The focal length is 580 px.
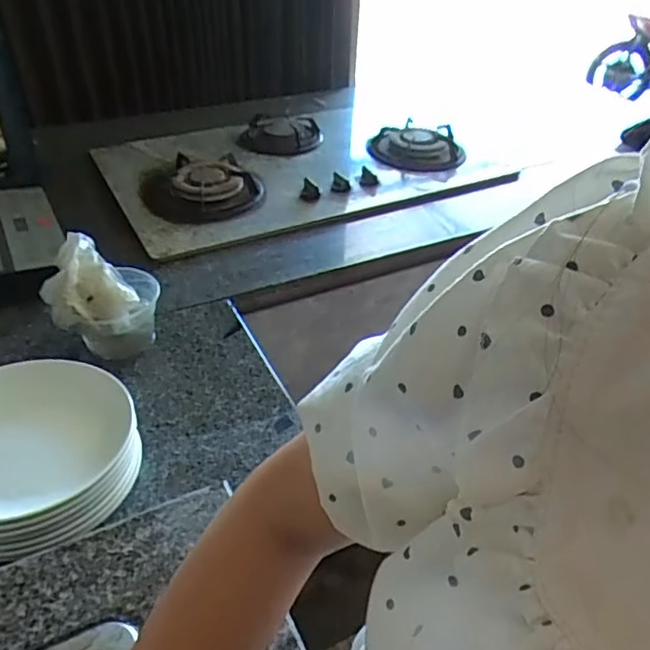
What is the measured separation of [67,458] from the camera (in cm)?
57.2

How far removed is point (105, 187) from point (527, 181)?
88.9 cm

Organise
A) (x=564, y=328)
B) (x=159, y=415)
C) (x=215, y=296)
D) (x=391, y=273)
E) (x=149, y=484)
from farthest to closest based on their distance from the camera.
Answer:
(x=391, y=273), (x=215, y=296), (x=159, y=415), (x=149, y=484), (x=564, y=328)

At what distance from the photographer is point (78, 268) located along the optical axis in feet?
2.390

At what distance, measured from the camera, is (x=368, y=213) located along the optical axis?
1090 mm

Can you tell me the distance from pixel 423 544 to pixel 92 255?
25.08 inches

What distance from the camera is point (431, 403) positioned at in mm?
233

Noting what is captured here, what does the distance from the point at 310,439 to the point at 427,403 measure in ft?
0.229

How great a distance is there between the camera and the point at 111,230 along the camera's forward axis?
0.995 meters

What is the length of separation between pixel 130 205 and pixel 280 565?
0.933m

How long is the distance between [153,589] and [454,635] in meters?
0.286

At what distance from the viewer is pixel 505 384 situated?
0.186 m

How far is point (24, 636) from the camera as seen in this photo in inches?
15.42

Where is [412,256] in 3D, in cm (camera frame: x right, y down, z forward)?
(15.6, -12.2, 104.1)

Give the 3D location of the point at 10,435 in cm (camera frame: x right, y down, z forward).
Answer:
(-30.7, 10.8, 56.7)

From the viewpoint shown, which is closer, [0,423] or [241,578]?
[241,578]

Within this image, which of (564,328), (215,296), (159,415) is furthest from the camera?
(215,296)

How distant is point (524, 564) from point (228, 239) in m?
0.881

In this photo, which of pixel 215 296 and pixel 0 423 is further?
pixel 215 296

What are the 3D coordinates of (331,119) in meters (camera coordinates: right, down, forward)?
(0.016, -0.500, 1.416)

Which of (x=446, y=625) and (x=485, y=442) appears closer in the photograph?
(x=485, y=442)

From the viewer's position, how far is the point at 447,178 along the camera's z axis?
1298 mm

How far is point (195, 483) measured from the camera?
625 mm
